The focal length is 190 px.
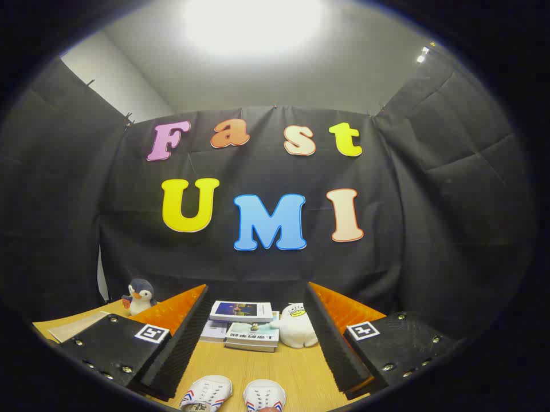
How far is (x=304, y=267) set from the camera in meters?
0.913

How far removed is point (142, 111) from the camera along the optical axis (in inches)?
56.06

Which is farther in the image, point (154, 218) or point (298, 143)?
point (298, 143)

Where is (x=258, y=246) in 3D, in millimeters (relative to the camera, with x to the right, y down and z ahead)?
(-84, 238, 932)

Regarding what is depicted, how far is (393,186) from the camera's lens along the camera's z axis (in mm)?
964

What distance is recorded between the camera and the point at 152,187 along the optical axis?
95.6cm

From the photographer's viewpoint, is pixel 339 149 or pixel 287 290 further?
pixel 339 149

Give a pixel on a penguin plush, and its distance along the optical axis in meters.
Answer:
(140, 296), 0.482 meters

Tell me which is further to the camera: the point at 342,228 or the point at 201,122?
the point at 201,122

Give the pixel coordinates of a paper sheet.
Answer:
(77,325)

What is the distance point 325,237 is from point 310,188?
0.306 m

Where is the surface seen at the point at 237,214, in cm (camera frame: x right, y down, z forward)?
(-19.4, 4.9, 96.3)

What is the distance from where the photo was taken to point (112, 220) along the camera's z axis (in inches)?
34.75

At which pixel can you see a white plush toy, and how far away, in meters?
(297, 327), 0.470 meters

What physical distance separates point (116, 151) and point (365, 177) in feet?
5.470

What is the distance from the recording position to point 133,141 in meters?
1.009

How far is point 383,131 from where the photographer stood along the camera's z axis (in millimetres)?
1077

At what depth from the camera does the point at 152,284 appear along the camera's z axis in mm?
829

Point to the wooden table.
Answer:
(297, 372)

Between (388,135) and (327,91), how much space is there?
1349 mm

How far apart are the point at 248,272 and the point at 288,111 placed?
1187 mm
